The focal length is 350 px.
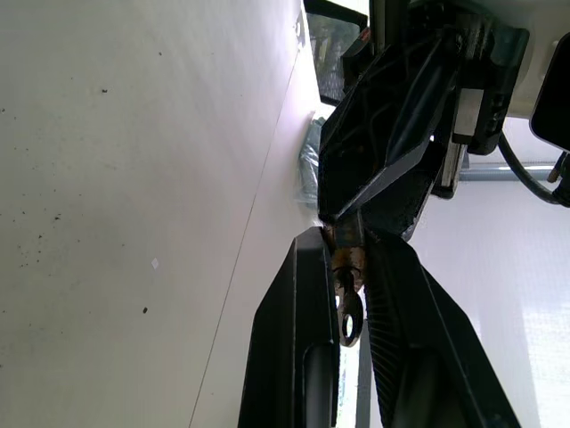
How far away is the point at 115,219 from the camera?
0.19 meters

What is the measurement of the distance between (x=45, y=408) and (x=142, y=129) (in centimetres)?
15.0

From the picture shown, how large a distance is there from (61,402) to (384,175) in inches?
6.80

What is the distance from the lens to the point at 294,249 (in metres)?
0.08

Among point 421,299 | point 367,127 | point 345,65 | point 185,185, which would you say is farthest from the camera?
point 185,185

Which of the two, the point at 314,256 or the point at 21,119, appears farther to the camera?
the point at 21,119

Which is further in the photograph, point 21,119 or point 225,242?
point 225,242

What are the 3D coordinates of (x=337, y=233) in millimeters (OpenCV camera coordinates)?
(14, 5, 85)

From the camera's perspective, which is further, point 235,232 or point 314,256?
point 235,232

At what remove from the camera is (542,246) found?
2.545 feet

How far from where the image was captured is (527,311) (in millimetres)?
728

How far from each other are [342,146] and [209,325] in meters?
0.25

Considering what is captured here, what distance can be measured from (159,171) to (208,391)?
187mm

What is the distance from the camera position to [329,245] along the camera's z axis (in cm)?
8.5

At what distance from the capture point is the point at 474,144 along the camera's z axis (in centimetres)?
12.3

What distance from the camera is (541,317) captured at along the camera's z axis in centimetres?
71.8

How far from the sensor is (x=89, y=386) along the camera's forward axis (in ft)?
0.57

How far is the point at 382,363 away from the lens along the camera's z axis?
6.8 cm

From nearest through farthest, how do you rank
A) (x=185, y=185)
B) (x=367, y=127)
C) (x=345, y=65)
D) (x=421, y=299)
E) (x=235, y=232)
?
(x=421, y=299) → (x=367, y=127) → (x=345, y=65) → (x=185, y=185) → (x=235, y=232)

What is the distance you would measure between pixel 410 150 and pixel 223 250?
252mm

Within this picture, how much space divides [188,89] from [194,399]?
0.783 feet

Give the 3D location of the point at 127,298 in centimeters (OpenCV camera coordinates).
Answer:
(-8.9, 4.9, 20.2)

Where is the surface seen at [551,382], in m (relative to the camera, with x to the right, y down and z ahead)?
(0.518, 0.322, 0.665)
